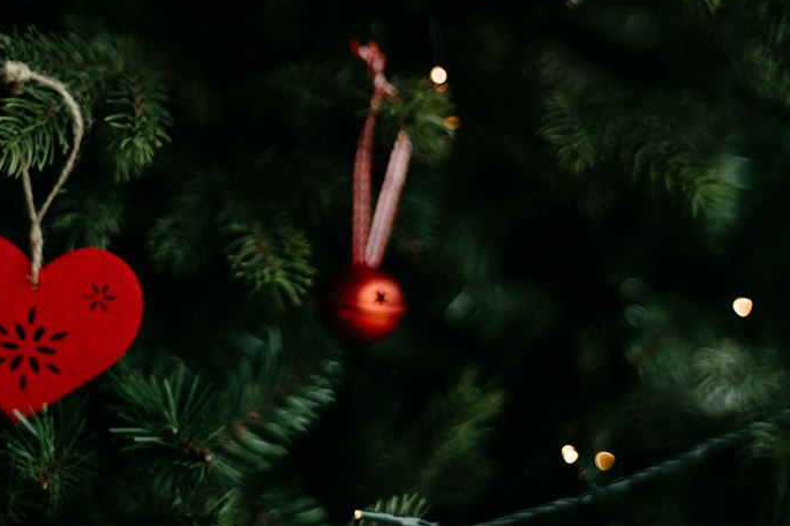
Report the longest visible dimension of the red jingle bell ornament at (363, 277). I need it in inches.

approx. 4 inches

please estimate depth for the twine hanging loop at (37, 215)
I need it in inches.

approx. 26 inches

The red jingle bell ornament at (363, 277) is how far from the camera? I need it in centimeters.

approx. 68 centimeters

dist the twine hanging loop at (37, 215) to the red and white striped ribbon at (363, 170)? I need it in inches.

approx. 5 inches

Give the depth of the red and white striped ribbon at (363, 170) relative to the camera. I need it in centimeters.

approx. 70 centimeters

